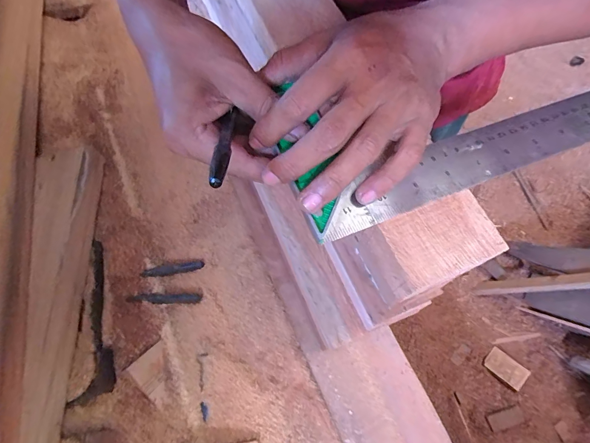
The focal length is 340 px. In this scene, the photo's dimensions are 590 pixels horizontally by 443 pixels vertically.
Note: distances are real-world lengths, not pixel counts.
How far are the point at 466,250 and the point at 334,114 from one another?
112 millimetres

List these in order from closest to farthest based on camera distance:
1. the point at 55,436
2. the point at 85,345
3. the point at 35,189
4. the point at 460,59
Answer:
the point at 460,59
the point at 55,436
the point at 85,345
the point at 35,189

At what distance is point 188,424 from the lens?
46.5cm

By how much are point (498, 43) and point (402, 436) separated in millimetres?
435

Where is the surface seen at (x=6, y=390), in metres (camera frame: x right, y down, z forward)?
(-0.339, 0.199, 0.396)

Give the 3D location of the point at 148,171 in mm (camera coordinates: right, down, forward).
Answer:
(-284, -97, 651)

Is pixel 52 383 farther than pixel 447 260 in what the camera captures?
Yes

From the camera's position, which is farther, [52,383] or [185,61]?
[52,383]

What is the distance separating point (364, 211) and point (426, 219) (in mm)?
39

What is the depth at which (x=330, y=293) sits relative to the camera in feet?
1.271

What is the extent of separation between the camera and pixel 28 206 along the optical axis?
0.523m

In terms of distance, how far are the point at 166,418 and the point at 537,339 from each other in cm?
129.5

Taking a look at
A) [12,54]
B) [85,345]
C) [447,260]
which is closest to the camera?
[447,260]

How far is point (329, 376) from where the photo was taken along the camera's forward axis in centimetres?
44.4

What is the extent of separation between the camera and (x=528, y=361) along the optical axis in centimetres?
116.8

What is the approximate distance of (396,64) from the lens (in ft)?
0.670

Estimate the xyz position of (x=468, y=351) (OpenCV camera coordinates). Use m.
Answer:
(0.599, 0.447, 1.158)

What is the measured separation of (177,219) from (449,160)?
50.1 centimetres

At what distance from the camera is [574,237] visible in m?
1.482

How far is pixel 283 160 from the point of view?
0.643ft

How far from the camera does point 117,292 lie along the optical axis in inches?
20.88

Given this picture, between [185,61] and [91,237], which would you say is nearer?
[185,61]

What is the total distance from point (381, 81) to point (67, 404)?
1.804 ft
